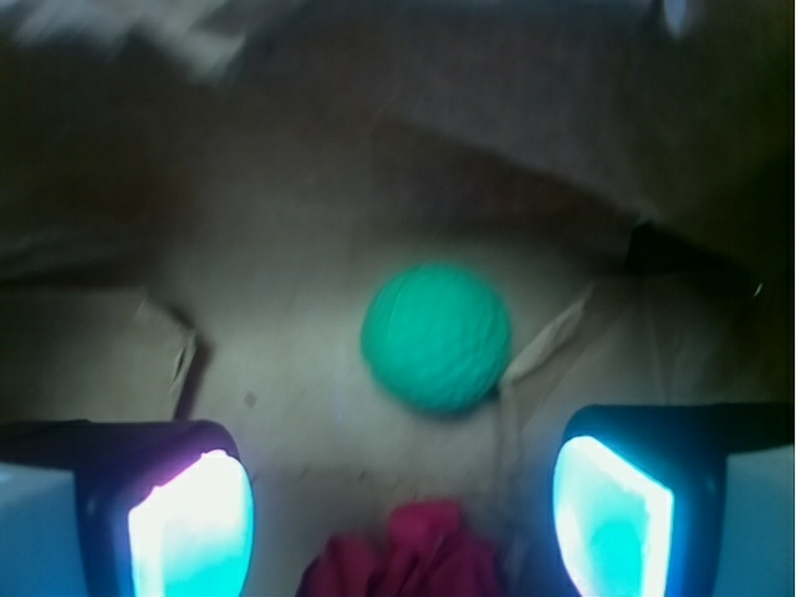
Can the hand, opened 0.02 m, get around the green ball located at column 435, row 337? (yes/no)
no

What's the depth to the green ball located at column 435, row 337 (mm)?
Around 101 mm.

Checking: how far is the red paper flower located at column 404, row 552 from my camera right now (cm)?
Somewhere near 9.8 cm.

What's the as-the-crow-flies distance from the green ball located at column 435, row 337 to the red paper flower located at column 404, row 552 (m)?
Around 0.053 m.

